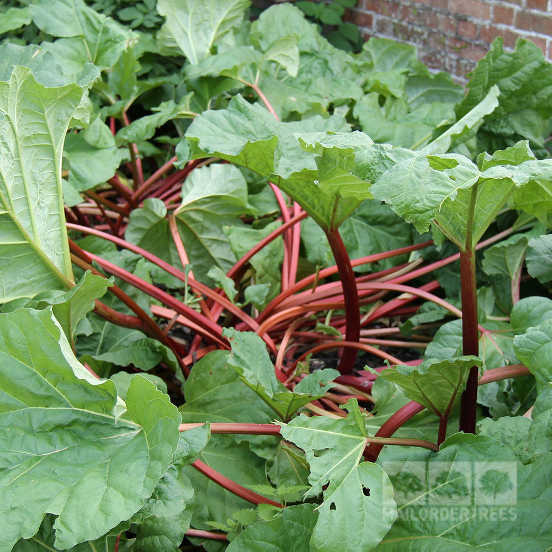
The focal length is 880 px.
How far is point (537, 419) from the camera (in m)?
1.438
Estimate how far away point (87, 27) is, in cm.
220.6
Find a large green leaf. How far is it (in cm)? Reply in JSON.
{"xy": [267, 153], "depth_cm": 166.1}
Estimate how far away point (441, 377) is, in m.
1.477
